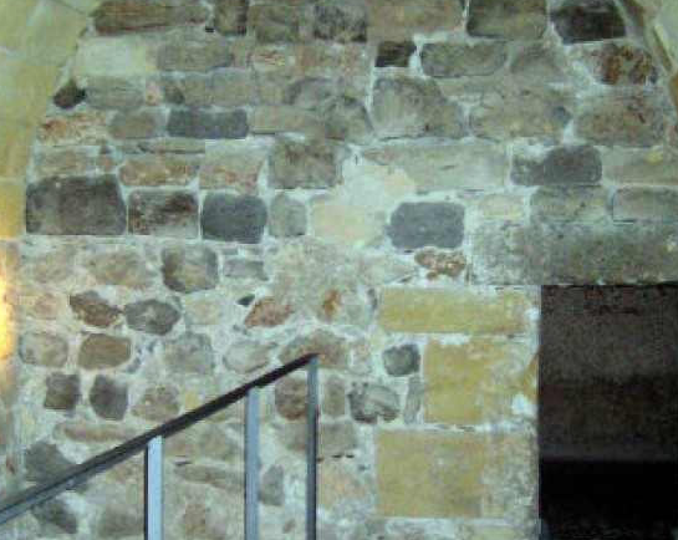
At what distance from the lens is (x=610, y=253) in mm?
3661

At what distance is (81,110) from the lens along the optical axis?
12.8 feet

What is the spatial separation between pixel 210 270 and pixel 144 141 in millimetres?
542

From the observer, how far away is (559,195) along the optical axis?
145 inches

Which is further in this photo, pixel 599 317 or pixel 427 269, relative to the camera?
pixel 599 317

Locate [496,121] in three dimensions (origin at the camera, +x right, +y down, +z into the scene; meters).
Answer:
(0.56, -0.53, 3.69)

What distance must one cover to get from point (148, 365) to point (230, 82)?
1085 millimetres

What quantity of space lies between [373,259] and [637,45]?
1.19 m

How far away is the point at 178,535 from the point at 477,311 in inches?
54.1

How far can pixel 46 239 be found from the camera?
394 centimetres

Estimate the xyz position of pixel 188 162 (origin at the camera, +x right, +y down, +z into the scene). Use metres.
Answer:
(-0.55, -0.40, 3.84)

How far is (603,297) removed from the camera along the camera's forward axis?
21.1 feet

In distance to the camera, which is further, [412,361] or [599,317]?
[599,317]

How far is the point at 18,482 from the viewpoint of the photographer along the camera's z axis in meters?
3.97

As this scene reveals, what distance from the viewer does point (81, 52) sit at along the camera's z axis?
153 inches

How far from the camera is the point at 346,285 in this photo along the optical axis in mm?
3764

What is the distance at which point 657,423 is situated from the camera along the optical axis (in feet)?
21.1

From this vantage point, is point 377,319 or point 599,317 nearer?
point 377,319

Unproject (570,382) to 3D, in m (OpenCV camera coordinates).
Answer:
(1.44, 0.70, 6.55)

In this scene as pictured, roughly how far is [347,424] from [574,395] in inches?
123

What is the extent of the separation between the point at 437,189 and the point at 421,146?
167mm
